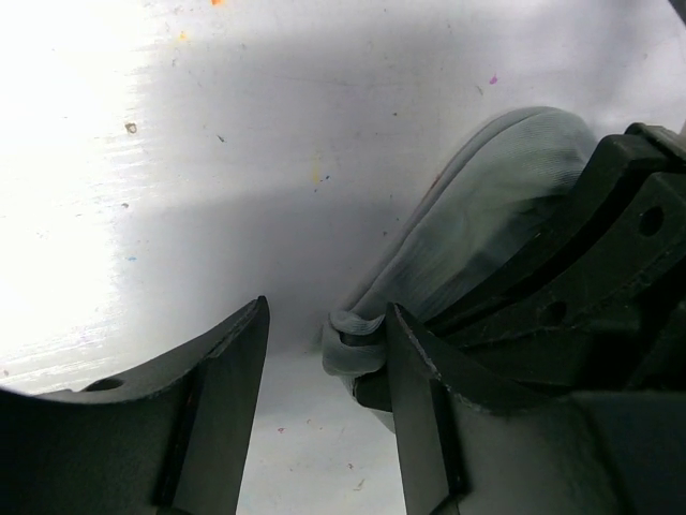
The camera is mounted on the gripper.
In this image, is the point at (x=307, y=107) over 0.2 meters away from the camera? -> No.
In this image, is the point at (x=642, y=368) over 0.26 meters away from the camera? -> No.
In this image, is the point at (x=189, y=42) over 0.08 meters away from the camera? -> Yes.
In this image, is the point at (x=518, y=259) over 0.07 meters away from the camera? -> Yes.
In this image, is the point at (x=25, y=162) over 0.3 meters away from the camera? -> No.
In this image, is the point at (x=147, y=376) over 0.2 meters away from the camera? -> No.
